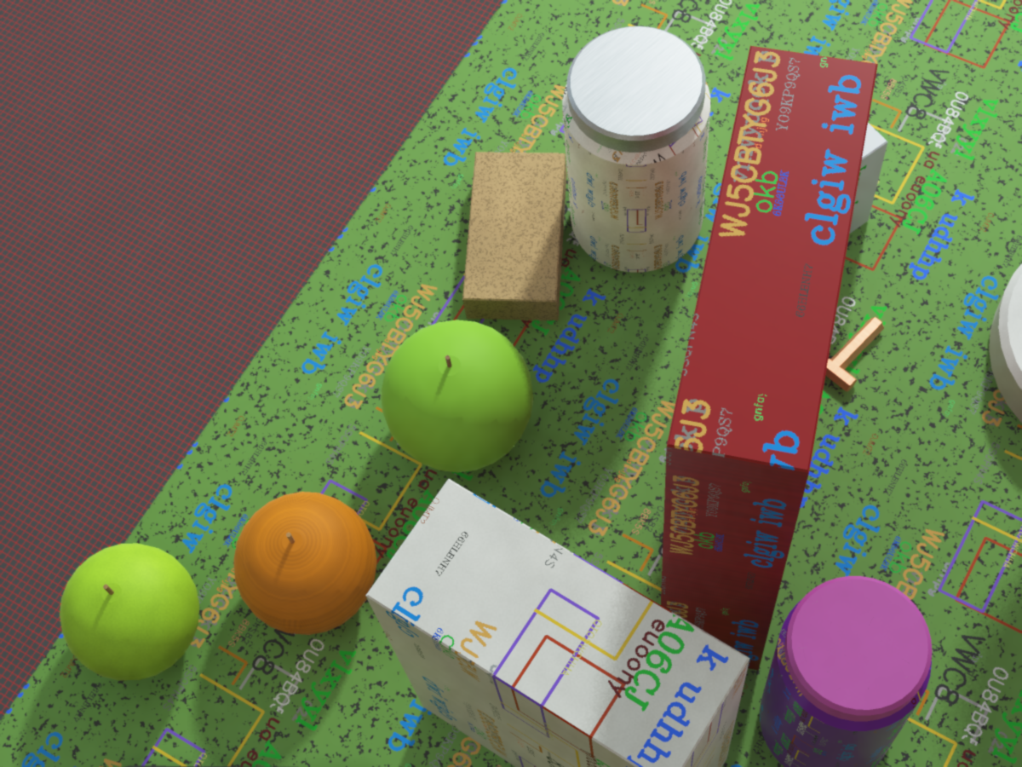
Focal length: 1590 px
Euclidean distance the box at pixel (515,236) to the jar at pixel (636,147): 0.13 meters
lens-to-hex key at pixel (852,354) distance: 0.91 meters
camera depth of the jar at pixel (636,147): 0.83 meters
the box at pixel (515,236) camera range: 0.94 meters
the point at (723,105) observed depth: 0.99 meters
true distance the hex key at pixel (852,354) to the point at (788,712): 0.25 meters
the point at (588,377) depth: 0.92 meters
